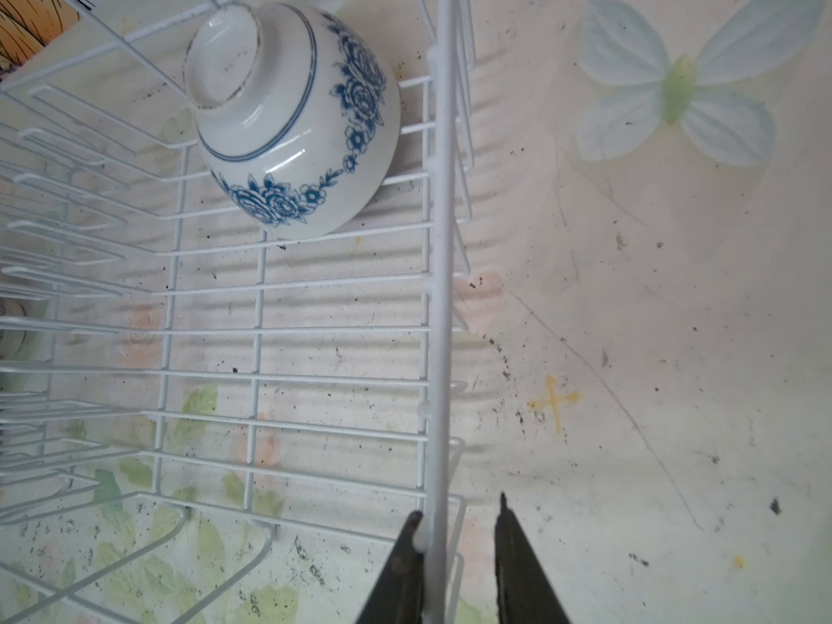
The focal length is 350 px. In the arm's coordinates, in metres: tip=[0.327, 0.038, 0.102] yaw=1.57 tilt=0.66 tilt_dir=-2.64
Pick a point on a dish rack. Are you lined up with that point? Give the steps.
Dish rack: pixel (79, 239)
Where the gripper would land, going straight down: (517, 452)
Offset right in the image ~ -0.404 m
Offset up in the image ~ 0.156 m
Image right, in the arm's axes = (cos(yaw), sin(yaw)) = (cos(1.57), sin(1.57)) = (0.001, 1.000)
Image up, in the arm's axes = (-sin(yaw), cos(yaw)) = (-1.000, 0.001)
Move = offset right * image right + offset up * image up = -0.404 * (0.001, 1.000) + 0.156 * (-1.000, 0.001) = (-0.156, -0.404) m
Target = tip + move = (0.327, 0.038) + (-0.156, -0.404) = (0.171, -0.366) m
Length of the move = sqrt((-0.156)**2 + (-0.404)**2) = 0.433 m
Lined up (within 0.02 m)? 0.433 >= 0.02, so no
